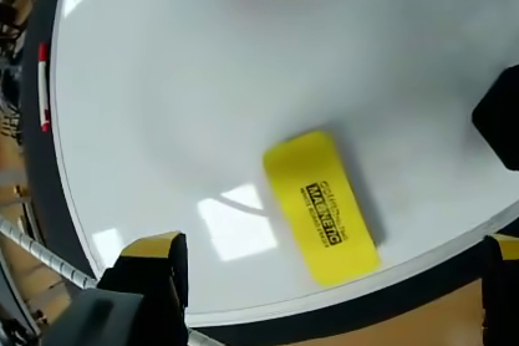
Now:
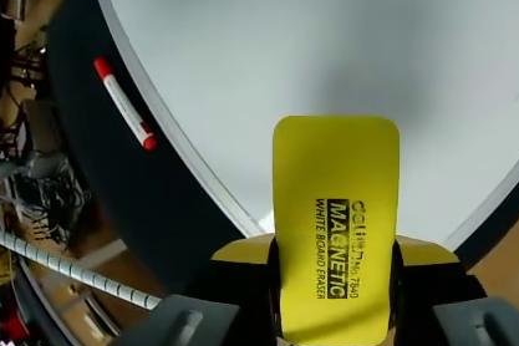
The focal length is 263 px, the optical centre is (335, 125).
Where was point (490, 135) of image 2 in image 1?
[248, 265]
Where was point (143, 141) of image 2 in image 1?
[43, 124]
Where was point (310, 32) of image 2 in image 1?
[127, 97]
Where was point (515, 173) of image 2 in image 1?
[275, 312]
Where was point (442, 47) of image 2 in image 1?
[220, 157]
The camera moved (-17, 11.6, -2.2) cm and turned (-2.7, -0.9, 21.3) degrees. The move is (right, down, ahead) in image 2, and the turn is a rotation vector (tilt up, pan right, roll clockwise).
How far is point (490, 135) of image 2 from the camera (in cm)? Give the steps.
Same point in image 1: (248, 265)
Lens distortion: too large to triangulate
Estimated depth ~ 21.7 cm
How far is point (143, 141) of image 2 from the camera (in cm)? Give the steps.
Same point in image 1: (43, 124)
Lens distortion: too large to triangulate
Estimated depth ~ 20.5 cm
